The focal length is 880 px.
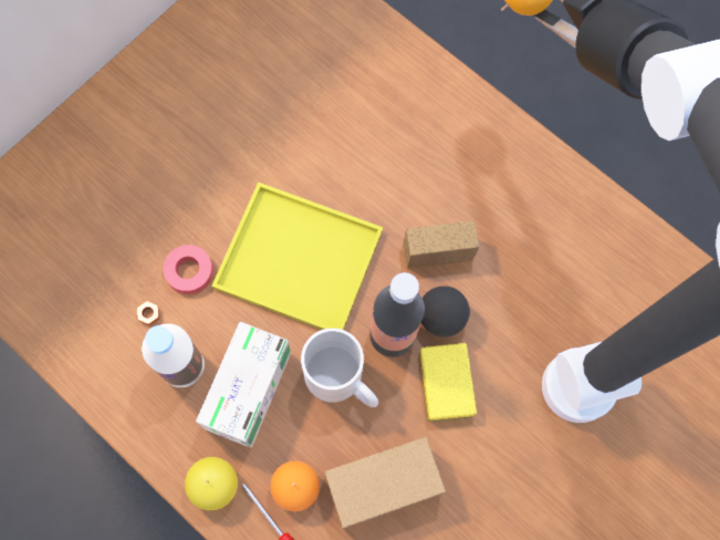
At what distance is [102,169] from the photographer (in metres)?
1.230

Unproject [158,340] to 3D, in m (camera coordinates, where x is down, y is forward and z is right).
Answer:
(0.080, 0.999, -0.228)

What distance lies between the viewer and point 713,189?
2.005m

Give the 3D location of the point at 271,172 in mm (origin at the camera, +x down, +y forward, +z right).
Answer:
(-137, 1235, -124)

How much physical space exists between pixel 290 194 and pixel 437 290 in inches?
9.72

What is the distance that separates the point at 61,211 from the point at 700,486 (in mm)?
917

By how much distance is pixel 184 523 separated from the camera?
1.762 meters

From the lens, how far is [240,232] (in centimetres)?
119.8

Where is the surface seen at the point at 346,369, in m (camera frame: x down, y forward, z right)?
(0.129, 1.151, -0.017)

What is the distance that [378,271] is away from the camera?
119.5 cm

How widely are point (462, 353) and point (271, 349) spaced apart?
0.247 metres

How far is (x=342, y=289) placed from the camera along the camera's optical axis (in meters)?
1.184

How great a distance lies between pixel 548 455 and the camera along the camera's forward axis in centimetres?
112.8

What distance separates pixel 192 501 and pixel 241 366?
17.1cm

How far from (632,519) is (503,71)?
1.249m

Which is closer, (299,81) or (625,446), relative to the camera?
(625,446)

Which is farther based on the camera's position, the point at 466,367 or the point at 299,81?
the point at 299,81

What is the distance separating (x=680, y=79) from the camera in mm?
695

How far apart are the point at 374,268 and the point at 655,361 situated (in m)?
0.444

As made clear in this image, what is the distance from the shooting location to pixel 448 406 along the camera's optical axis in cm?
111.6
